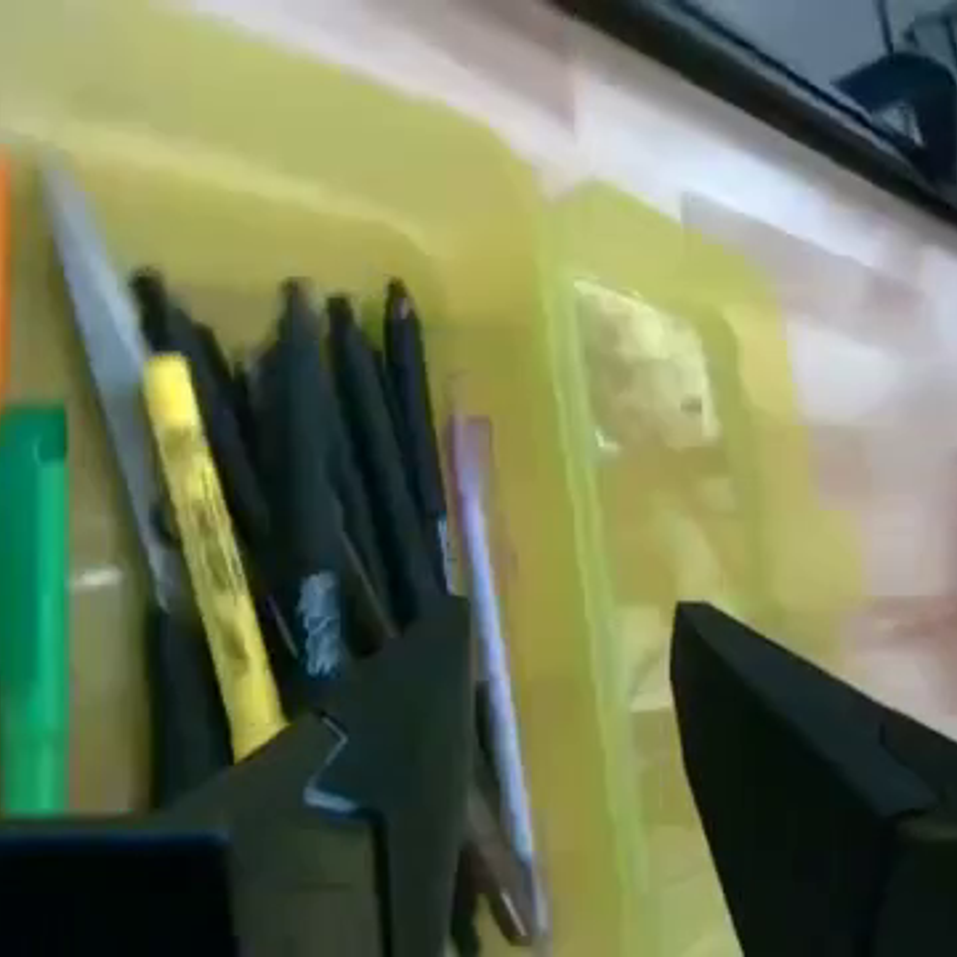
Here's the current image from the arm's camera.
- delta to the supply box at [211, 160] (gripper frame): Left: 7.5 cm / up: 5.9 cm / forward: 11.1 cm
